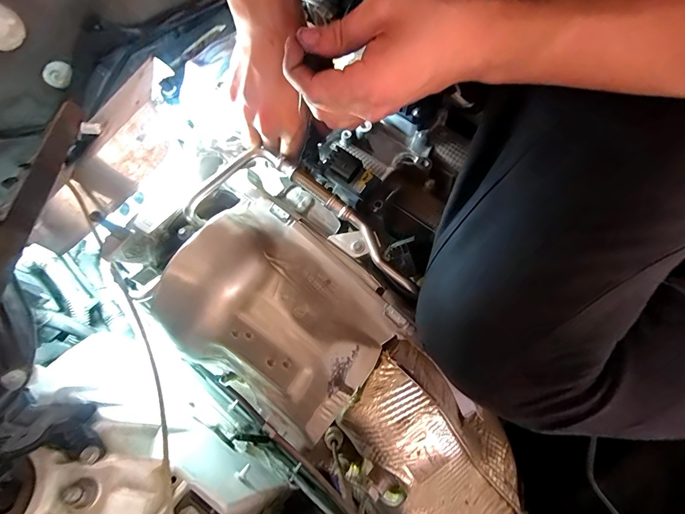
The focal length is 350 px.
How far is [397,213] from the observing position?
0.403 metres

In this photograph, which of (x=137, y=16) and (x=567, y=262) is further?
(x=137, y=16)

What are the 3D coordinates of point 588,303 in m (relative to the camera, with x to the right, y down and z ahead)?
(0.152, 0.029, 0.214)

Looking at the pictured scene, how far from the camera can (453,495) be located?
1.109 ft

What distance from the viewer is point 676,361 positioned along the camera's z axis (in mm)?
224

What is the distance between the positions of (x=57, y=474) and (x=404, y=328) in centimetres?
30.3

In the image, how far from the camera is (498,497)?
34.6cm

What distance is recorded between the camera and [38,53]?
17.80 inches

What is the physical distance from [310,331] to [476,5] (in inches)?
10.24

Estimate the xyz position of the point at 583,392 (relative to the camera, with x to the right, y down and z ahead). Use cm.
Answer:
(15.6, 8.8, 22.5)

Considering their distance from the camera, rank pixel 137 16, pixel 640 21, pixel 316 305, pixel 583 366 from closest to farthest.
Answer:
1. pixel 640 21
2. pixel 583 366
3. pixel 316 305
4. pixel 137 16

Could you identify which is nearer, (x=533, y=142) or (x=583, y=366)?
(x=583, y=366)

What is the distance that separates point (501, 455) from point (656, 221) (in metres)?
0.287

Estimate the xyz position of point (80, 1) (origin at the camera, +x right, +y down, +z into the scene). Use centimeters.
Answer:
(-35.0, -34.1, 46.1)

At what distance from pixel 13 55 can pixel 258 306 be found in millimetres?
475

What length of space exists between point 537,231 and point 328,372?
0.192 meters

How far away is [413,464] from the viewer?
318 millimetres

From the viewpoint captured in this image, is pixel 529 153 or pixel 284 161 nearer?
pixel 529 153

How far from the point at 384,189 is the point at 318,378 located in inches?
8.87

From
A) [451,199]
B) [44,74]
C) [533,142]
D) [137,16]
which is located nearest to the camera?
[533,142]

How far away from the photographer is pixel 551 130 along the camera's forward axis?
0.777 feet

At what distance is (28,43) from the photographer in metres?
0.441

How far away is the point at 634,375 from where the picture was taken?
0.224 m
